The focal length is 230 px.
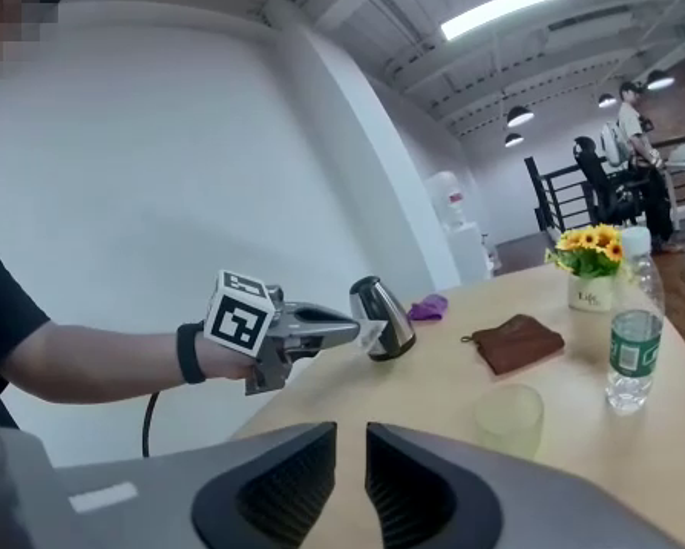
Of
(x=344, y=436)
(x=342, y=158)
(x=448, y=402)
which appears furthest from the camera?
(x=342, y=158)

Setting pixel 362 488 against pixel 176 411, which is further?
pixel 176 411

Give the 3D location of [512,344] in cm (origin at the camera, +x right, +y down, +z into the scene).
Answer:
(33.8, 12.8, 37.7)

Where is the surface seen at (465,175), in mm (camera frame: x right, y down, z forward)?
(2537, -2163, 4462)

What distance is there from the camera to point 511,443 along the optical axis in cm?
16.7

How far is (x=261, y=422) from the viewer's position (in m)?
0.57

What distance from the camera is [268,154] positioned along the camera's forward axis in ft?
3.30

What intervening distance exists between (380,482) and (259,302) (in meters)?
0.20

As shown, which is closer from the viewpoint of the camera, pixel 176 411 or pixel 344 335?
pixel 344 335

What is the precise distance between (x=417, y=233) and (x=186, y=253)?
108.6cm

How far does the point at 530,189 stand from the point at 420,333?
17.842 ft

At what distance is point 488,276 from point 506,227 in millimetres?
3834

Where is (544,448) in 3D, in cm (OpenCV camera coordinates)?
(25.3, 20.6, 17.6)

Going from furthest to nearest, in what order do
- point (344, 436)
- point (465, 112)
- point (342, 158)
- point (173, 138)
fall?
point (465, 112), point (342, 158), point (173, 138), point (344, 436)

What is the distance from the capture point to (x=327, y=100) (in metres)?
1.21

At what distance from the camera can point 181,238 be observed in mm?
660

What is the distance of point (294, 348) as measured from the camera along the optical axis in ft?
0.87

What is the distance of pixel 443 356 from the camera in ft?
1.58

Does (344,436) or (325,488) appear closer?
(325,488)

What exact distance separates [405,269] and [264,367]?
1.13m

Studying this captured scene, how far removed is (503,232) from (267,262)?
5.36 m

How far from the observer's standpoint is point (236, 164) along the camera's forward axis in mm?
874

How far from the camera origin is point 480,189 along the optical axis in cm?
467.4
